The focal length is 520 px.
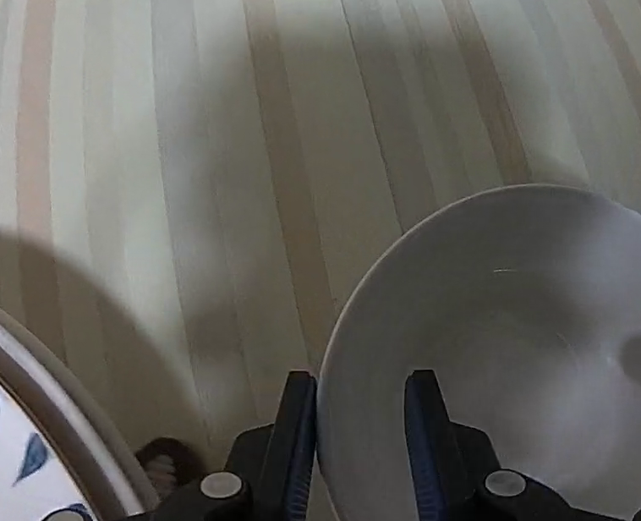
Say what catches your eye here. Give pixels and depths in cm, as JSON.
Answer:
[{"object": "table", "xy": [14, 97], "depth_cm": 16.9}]

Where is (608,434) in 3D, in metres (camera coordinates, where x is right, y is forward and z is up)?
(0.085, 0.132, -0.053)

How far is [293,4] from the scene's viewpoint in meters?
0.19

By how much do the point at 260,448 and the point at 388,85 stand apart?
0.14 metres

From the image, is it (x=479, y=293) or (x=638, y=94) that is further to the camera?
(x=638, y=94)

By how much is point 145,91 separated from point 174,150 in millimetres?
27

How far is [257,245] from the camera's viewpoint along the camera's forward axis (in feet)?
0.55

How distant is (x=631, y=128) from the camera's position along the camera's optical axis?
0.19 m

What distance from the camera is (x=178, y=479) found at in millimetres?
151

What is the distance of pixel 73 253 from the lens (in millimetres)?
161

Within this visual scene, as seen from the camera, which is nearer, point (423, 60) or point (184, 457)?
point (184, 457)

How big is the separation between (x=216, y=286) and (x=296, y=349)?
32mm

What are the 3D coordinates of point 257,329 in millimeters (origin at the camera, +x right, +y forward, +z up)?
(-20, 163, -22)

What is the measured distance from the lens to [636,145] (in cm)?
19.0

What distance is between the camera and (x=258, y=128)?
17.5 centimetres

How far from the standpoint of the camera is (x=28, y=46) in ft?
0.57

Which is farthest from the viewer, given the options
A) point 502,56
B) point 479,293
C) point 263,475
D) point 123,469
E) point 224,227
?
point 502,56

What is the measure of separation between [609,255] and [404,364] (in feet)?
0.21
